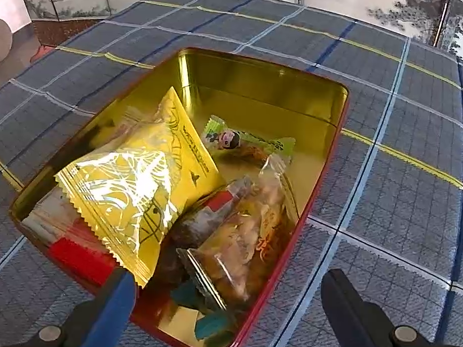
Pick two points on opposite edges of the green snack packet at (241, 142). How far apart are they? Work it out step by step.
Physical span ≈ 7.7 cm
Endpoints: (203, 132), (290, 156)
Span in the image = sqrt((290 - 203)^2 + (156 - 132)^2) = 90 px
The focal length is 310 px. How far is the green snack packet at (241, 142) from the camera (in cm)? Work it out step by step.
Depth = focal length * physical span / span in the image = 310 * 7.7 / 90 = 26.5 cm
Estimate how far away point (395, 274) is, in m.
0.188
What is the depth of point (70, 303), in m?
0.184
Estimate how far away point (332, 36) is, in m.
0.422
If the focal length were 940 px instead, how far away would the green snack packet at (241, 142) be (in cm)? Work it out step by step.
Depth = focal length * physical span / span in the image = 940 * 7.7 / 90 = 80.4 cm
